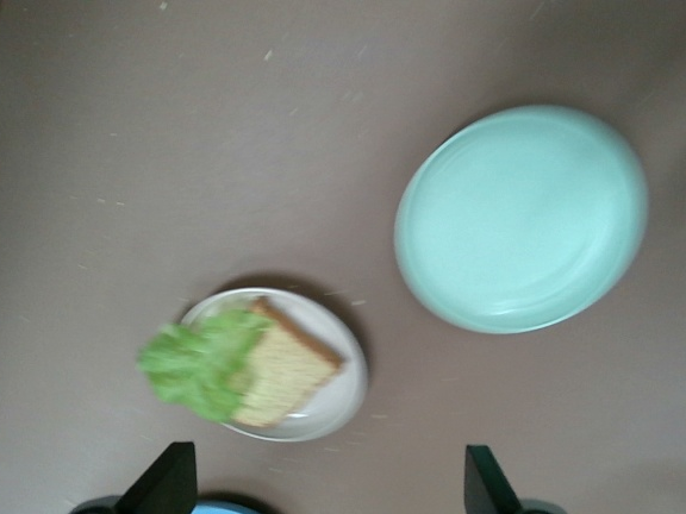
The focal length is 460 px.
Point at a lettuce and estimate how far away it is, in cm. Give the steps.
Pixel: (194, 368)
Edge pixels: (153, 339), (249, 372)
Size in pixels = sqrt((249 - 153)^2 + (372 - 339)^2) = 102 px
True size: about 11.3 cm
Depth = focal length * true size / size in pixels = 460 * 11.3 / 102 = 51.0 cm
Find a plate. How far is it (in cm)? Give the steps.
Pixel: (521, 223)
Edge pixels: (414, 292), (630, 148)
Size in pixels = sqrt((630 - 414)^2 + (292 - 148)^2) = 260 px
True size: about 21.5 cm
Depth = focal length * true size / size in pixels = 460 * 21.5 / 260 = 38.0 cm
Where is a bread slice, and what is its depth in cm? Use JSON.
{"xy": [290, 363], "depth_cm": 48.3}
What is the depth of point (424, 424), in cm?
53.3
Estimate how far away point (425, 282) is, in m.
0.428
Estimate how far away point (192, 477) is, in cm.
14.5
